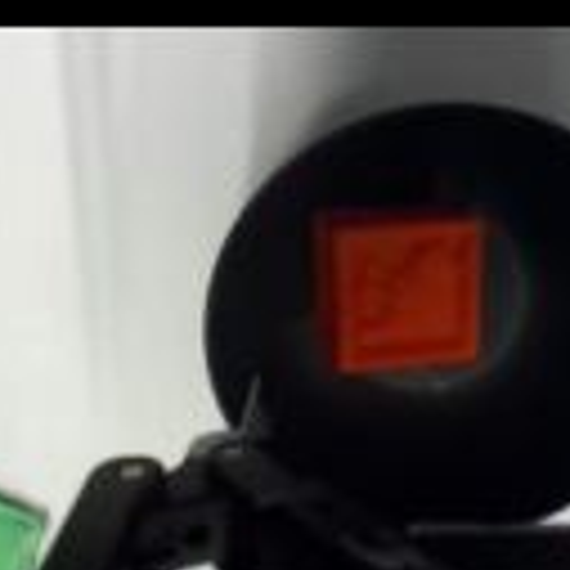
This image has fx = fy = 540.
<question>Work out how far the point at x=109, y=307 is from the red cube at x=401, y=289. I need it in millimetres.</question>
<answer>154 mm</answer>
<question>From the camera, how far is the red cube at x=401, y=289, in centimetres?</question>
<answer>19.1 cm</answer>
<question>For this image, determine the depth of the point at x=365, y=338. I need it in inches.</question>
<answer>7.7 in</answer>
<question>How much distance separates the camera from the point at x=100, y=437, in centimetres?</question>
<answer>29.9 cm</answer>
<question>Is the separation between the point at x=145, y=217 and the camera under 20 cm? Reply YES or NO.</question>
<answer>NO</answer>
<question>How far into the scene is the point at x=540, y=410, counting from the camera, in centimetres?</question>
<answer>23.2 cm</answer>
